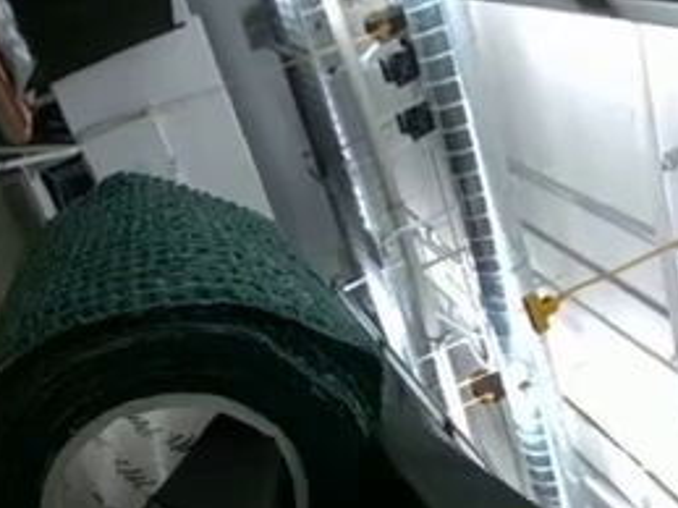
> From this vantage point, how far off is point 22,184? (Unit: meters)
4.890 meters
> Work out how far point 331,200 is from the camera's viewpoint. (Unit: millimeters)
5543 millimeters
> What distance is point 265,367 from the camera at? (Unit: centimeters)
9.0 centimeters
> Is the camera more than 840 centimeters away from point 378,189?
no
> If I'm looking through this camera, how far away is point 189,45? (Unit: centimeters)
480.9 centimeters
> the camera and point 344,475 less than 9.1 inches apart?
yes
